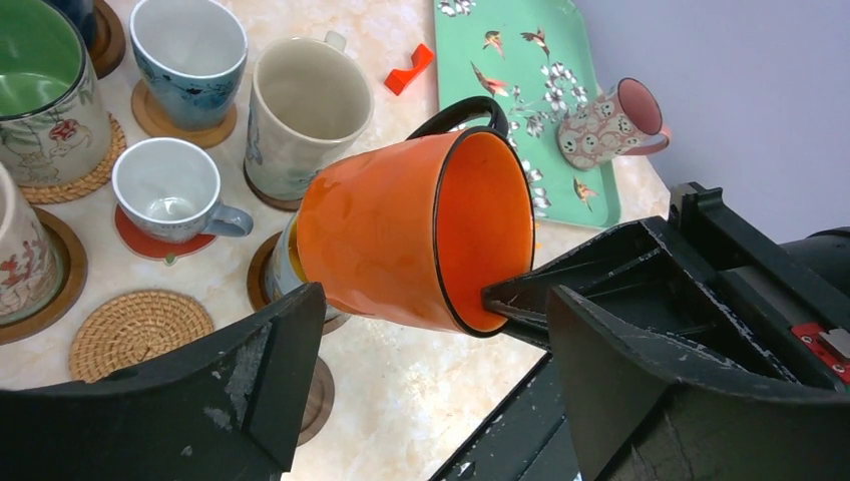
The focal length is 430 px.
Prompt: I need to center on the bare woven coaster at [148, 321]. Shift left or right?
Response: left

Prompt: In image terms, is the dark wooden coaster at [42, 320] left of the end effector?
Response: yes

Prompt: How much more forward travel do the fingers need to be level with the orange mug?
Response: 24 mm

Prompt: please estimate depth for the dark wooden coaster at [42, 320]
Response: 321 mm

